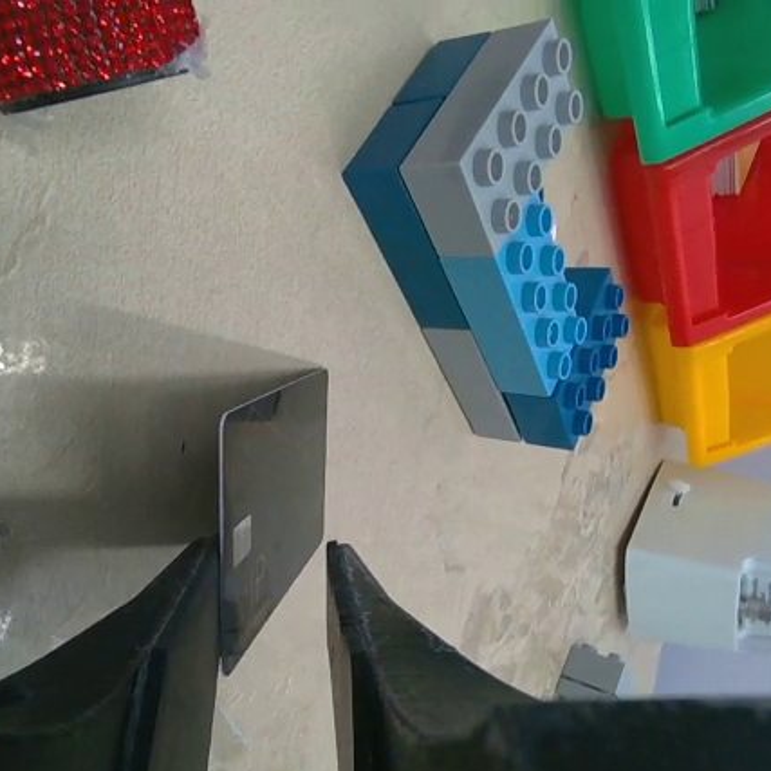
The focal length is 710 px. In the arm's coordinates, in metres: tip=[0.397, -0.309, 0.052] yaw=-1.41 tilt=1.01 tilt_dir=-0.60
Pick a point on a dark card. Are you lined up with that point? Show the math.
Dark card: pixel (273, 490)
Where the gripper would land, going straight down: (244, 546)
Gap right in the picture ≈ 0.017 m
Gap up in the picture ≈ 0.008 m
Picture right, in the arm's axes = (cos(yaw), sin(yaw)) = (cos(-1.41), sin(-1.41)) = (0.160, -0.987)
Picture up, in the arm's axes = (-sin(yaw), cos(yaw)) = (0.987, 0.160)
Move = gap right × picture right + gap up × picture up = 0.017 × (0.160, -0.987) + 0.008 × (0.987, 0.160) = (0.011, -0.015) m
Goal = tip + move = (0.397, -0.309) + (0.011, -0.015) = (0.408, -0.324) m
Length of the move = √(0.011² + (-0.015)²) = 0.019 m
Lined up (within 0.02 m)? 0.019 < 0.02, so yes
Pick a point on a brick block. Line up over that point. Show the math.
Brick block: pixel (499, 237)
Where the gripper would land, going straight down: (244, 546)
Gap right in the picture ≈ 0.085 m
Gap up in the picture ≈ 0.071 m
Picture right, in the arm's axes = (cos(yaw), sin(yaw)) = (cos(-1.41), sin(-1.41)) = (0.160, -0.987)
Picture up, in the arm's axes = (-sin(yaw), cos(yaw)) = (0.987, 0.160)
Move = gap right × picture right + gap up × picture up = 0.085 × (0.160, -0.987) + 0.071 × (0.987, 0.160) = (0.084, -0.073) m
Goal = tip + move = (0.397, -0.309) + (0.084, -0.073) = (0.481, -0.382) m
Length of the move = √(0.084² + (-0.073)²) = 0.111 m
Lined up to begin with (within 0.02 m)? 0.111 ≥ 0.02, so no
